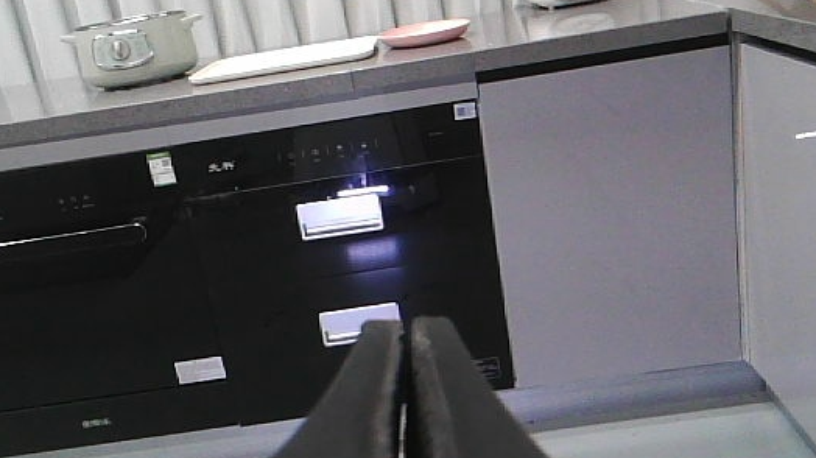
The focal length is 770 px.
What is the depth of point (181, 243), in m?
1.54
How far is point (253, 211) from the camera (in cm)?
151.9
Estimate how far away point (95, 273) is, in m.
1.55
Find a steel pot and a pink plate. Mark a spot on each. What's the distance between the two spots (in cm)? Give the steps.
Steel pot: pixel (133, 50), depth ~ 160.5 cm
Pink plate: pixel (433, 31), depth ~ 155.1 cm
Difference in the image plane ~ 62.2 cm
Depth difference = 160.5 - 155.1 = 5.4 cm
Straight-line distance = sqrt(difference in the image plane**2 + depth difference**2) = sqrt(62.2**2 + 5.4**2) = 62.4 cm
